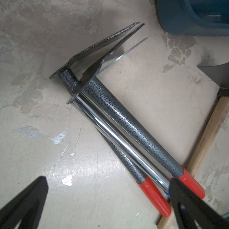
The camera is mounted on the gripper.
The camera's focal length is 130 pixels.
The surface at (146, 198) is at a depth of 27.4 centimetres.
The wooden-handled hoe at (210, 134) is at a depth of 30.0 centimetres.
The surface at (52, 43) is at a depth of 18.3 centimetres.
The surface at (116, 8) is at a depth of 21.3 centimetres.
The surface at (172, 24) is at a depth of 23.0 centimetres.
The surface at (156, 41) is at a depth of 24.9 centimetres.
